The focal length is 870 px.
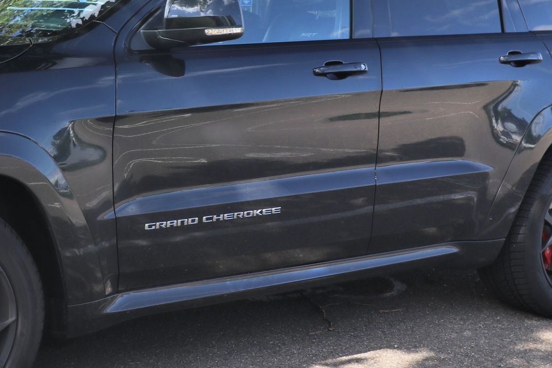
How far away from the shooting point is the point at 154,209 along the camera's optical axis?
313 centimetres

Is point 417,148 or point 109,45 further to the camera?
point 417,148

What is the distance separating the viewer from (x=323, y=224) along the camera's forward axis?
363 cm

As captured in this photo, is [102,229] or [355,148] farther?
[355,148]

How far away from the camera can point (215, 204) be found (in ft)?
10.7

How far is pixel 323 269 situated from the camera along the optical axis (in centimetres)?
373

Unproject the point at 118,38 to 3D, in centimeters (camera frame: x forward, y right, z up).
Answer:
(309, -57, 53)

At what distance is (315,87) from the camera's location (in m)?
3.53

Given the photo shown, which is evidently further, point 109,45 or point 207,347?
point 207,347

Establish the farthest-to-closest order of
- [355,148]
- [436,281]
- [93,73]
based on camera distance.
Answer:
[436,281] → [355,148] → [93,73]

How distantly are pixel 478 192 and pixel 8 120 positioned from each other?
7.39ft

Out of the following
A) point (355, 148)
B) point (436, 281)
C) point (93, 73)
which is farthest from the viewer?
point (436, 281)

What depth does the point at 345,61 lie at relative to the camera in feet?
12.0

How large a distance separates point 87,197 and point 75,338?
0.89m

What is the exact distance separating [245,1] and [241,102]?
0.48 meters

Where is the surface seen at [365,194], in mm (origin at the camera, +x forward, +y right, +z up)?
(3739, 361, -40)

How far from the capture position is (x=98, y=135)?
2.98 meters

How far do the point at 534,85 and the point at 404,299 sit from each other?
1.29m

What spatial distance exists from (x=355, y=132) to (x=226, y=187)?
2.19 ft

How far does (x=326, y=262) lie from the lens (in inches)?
147

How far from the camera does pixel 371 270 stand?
389cm

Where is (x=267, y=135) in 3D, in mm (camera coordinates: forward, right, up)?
(3387, -37, 186)

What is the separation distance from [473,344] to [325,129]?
1.33 metres
